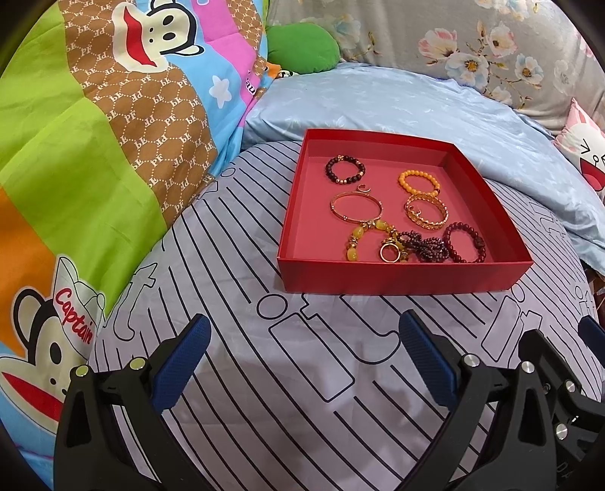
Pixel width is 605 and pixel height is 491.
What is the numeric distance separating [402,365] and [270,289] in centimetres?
12.9

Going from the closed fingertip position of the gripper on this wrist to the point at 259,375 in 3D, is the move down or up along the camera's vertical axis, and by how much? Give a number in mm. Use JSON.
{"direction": "down", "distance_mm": 63}

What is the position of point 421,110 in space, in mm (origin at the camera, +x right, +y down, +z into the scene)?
(283, -323, 433)

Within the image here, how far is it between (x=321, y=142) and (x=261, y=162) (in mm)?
100

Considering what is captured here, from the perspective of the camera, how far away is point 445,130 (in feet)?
1.188

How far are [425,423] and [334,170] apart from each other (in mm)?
317

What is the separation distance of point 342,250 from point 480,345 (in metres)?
0.166

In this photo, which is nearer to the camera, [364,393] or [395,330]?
[364,393]

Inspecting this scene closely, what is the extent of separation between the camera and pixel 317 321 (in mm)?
181

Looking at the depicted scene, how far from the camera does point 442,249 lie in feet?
0.681

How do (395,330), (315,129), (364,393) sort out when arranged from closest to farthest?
(364,393), (395,330), (315,129)

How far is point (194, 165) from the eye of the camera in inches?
11.61

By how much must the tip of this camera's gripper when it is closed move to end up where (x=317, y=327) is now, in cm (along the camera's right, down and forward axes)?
(1.2, 3.1, 4.8)

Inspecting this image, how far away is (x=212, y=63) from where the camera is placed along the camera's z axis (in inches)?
11.55

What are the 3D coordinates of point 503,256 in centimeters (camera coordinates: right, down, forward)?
(22.2, 1.2, 18.6)

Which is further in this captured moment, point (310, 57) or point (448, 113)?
point (310, 57)

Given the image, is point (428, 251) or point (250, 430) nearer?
point (250, 430)

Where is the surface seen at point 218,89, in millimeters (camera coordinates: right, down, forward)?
(-142, -264, 310)

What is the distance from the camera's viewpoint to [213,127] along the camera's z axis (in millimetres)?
319

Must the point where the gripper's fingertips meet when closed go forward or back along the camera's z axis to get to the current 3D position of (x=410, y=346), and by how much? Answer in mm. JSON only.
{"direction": "back", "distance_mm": 40}

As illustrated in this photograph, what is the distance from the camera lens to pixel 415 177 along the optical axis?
0.304 m

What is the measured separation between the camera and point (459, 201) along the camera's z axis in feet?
0.881

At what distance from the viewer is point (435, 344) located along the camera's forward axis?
72mm

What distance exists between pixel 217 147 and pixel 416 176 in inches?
12.38

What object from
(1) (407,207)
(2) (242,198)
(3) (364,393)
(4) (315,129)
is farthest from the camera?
(4) (315,129)

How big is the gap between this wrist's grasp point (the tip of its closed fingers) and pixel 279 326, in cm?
6.1

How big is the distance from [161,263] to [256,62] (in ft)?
1.816
